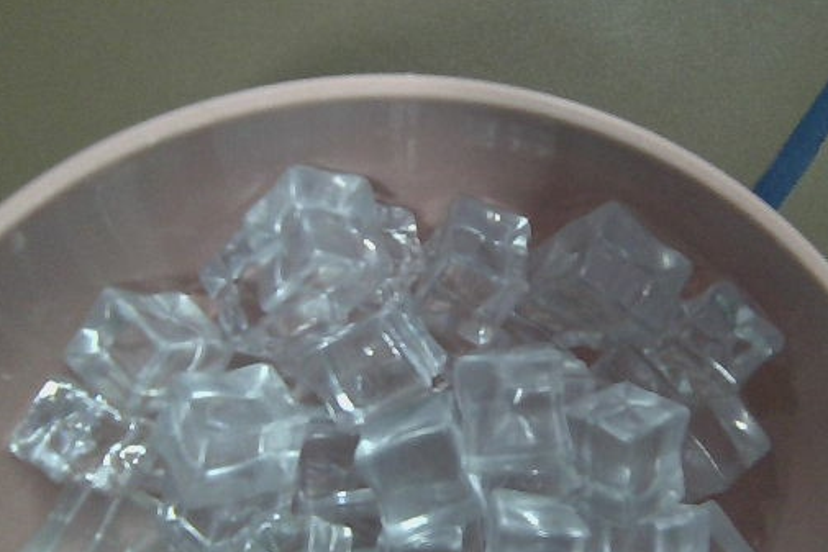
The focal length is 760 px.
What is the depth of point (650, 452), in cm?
16.3
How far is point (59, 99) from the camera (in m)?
0.204
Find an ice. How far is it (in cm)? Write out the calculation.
Location: (138, 339)
Endpoints: (101, 392), (192, 300)
Size in the image = √((192 - 101)² + (392 - 300)²) = 129 px
Physical size ≈ 2.7 cm
Distance = focal length · physical size / size in the image = 760 · 2.7 / 129 = 15.9 cm
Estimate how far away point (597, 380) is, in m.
0.169
